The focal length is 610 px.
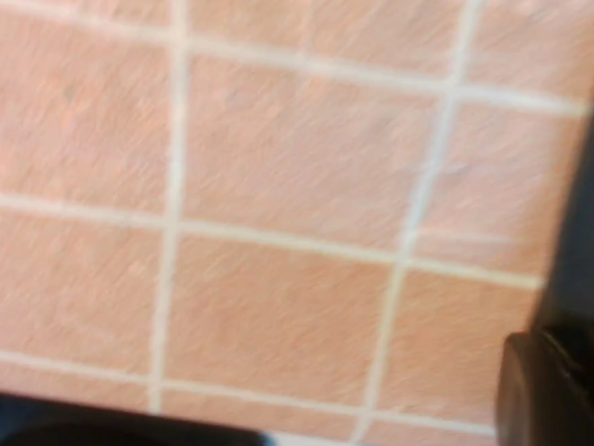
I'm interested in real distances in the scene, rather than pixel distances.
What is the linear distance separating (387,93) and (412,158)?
1.3 centimetres

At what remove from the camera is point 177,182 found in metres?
0.124

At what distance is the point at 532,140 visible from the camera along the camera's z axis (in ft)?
0.357

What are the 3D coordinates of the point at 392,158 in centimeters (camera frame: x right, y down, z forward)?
(1.8, -1.2, 11.5)

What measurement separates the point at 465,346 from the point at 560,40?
0.219ft

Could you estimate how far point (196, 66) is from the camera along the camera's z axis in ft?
0.369

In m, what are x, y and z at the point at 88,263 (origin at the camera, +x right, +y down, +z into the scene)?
(-0.044, 0.009, 0.134)

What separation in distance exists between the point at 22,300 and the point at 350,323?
72 millimetres

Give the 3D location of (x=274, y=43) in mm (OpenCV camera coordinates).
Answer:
(-4, -32, 110)

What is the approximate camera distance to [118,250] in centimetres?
13.2

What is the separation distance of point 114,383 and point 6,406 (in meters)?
0.032

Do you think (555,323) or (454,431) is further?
(454,431)

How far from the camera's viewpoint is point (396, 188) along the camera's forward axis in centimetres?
11.9

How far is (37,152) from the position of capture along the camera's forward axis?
12.2 cm

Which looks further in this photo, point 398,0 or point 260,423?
point 260,423

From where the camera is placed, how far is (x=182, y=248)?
0.131 m

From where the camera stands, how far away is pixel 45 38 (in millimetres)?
111

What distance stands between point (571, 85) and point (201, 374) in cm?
10.2

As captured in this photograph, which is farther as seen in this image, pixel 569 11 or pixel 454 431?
pixel 454 431

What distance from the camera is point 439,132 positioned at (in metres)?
0.110

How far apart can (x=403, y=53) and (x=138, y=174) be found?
56mm
